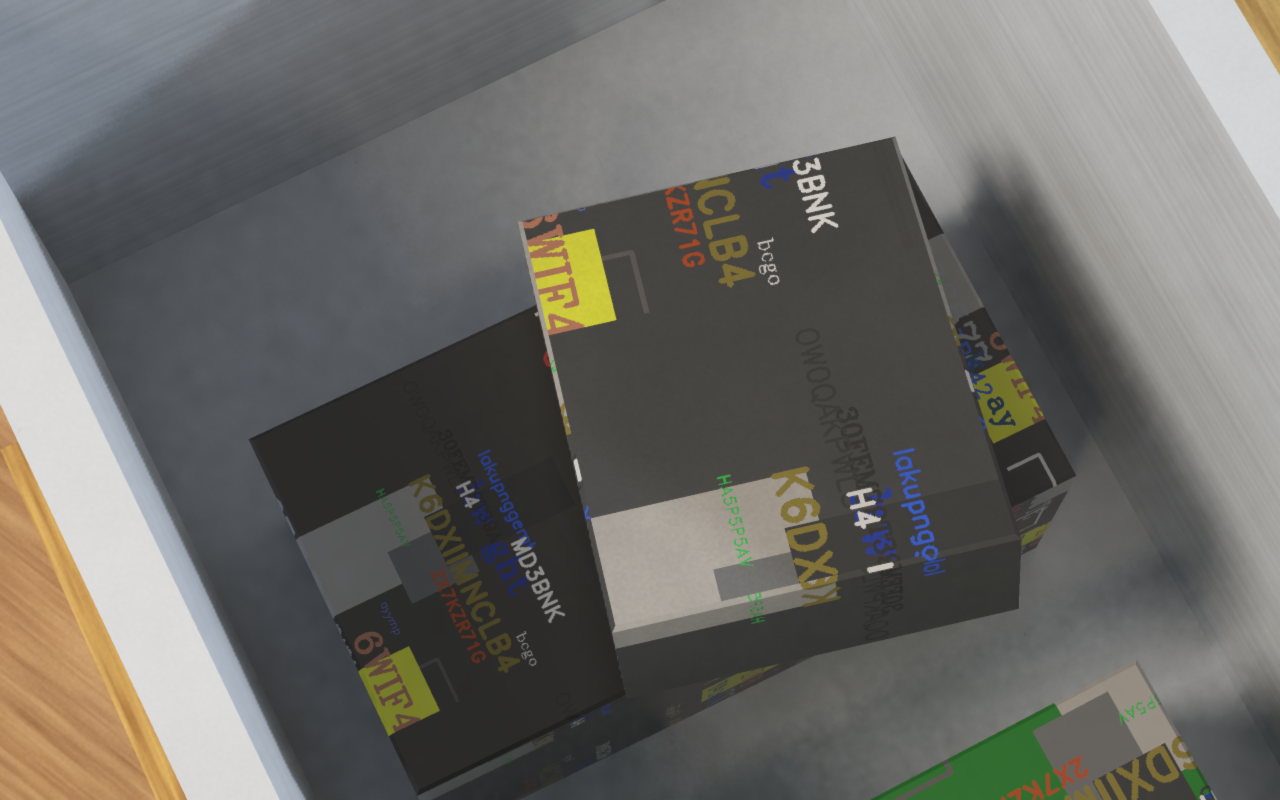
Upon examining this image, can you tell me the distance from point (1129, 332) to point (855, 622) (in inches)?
3.49

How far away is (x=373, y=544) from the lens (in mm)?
568

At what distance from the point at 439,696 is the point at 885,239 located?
11.6 centimetres

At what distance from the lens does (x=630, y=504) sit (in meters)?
0.525

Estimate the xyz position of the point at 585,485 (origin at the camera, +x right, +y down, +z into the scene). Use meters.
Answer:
(-0.009, 0.015, 0.528)

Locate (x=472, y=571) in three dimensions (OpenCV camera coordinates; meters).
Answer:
(-0.031, 0.032, 0.566)

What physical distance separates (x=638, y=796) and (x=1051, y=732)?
0.103 meters

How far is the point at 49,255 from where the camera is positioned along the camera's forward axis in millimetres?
623

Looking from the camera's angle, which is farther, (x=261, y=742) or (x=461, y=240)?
(x=461, y=240)

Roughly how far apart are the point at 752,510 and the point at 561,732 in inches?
2.73

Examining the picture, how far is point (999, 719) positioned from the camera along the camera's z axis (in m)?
0.621

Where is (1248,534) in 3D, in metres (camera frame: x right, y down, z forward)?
(0.112, 0.025, 0.566)

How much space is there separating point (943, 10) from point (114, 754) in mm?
223

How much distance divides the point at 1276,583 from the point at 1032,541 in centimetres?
6.8

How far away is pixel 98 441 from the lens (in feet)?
1.524

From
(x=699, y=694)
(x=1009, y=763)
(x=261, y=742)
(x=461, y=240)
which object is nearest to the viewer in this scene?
(x=261, y=742)

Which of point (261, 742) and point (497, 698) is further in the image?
point (497, 698)

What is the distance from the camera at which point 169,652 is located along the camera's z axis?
0.456 metres

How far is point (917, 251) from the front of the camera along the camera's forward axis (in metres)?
0.546

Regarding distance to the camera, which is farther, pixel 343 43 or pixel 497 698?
pixel 343 43

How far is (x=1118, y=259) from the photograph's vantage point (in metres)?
0.562

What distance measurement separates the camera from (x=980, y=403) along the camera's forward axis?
22.63 inches

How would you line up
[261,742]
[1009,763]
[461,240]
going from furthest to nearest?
1. [461,240]
2. [1009,763]
3. [261,742]
